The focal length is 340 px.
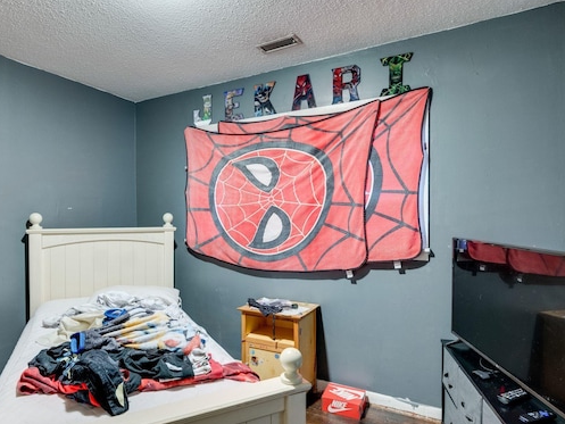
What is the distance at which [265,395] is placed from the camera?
106 centimetres

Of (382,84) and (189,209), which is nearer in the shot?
(382,84)

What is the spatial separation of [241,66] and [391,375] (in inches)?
96.5

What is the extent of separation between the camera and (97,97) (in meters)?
2.98

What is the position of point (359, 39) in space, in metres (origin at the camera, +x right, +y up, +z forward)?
(0.49, 1.11, 2.28)

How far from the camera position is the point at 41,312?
2.14 m

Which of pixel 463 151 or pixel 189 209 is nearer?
pixel 463 151

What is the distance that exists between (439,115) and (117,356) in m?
2.24

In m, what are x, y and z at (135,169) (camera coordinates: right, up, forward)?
(-1.47, 0.42, 3.33)

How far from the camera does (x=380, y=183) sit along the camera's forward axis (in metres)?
2.32

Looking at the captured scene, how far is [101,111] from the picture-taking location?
9.91ft

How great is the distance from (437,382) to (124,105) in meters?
3.43

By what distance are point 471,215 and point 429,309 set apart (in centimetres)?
64

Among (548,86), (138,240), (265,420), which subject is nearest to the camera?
(265,420)

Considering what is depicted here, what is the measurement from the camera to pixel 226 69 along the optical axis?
2.68m

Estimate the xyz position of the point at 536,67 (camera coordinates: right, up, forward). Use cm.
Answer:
(139, 80, 203)

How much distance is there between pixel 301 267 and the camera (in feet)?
8.31

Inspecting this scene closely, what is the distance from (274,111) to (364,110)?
0.72 metres

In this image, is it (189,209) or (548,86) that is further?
(189,209)

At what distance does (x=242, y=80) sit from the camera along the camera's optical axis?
2845 mm

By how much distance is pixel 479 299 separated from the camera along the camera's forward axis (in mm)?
1771

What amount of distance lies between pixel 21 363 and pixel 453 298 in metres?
2.25

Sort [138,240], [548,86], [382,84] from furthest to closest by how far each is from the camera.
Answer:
[138,240], [382,84], [548,86]
